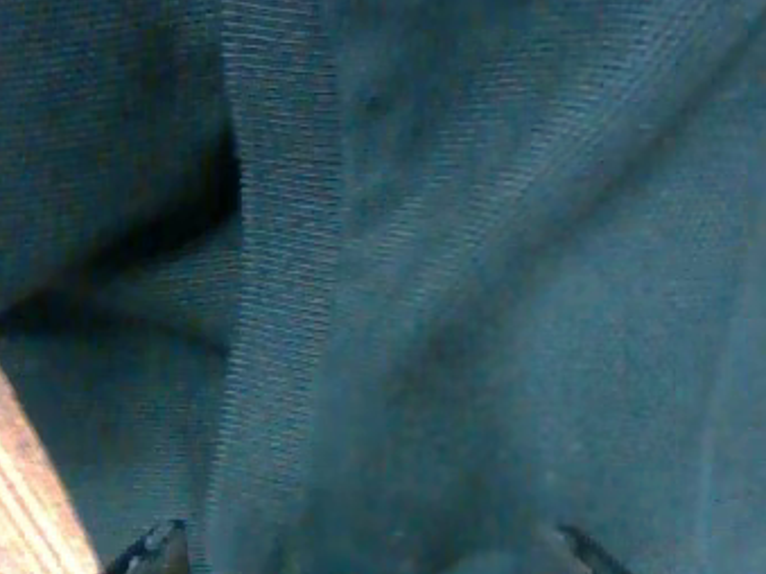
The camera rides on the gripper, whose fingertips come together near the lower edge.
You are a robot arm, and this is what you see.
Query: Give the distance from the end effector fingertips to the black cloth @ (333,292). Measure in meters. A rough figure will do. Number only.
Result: 0.03
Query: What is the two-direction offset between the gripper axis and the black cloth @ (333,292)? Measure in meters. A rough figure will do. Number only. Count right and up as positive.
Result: [-0.01, 0.03]
